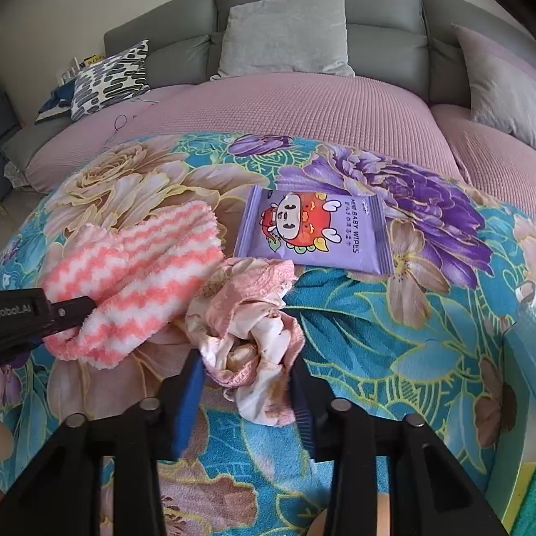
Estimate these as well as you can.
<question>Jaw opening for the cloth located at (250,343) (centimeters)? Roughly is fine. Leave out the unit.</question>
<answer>6</answer>
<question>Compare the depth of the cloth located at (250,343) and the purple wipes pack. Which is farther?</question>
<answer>purple wipes pack</answer>
